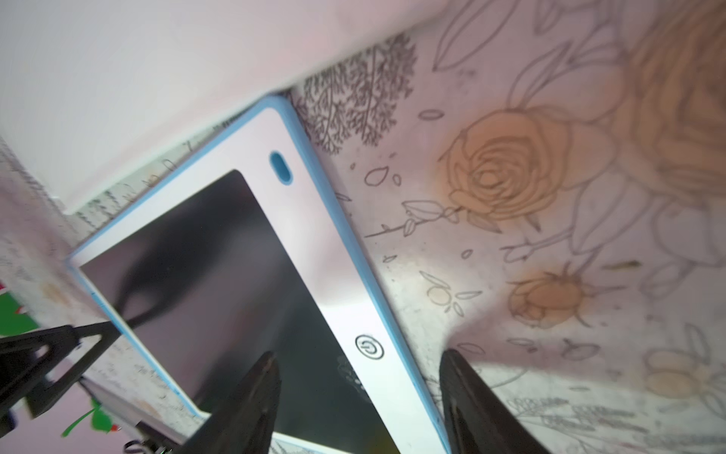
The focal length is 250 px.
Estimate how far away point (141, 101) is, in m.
0.079
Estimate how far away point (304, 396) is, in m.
0.137
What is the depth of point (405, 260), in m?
0.082
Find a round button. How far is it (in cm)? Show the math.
Location: (369, 347)
Edge pixels: (355, 337), (383, 356)
Apparent size = √((383 - 355)² + (356 - 337)²) = 34 px
Real size ≈ 1.3 cm
Distance from the camera = focal length × real size / apparent size = 250 × 1.3 / 34 = 9.6 cm
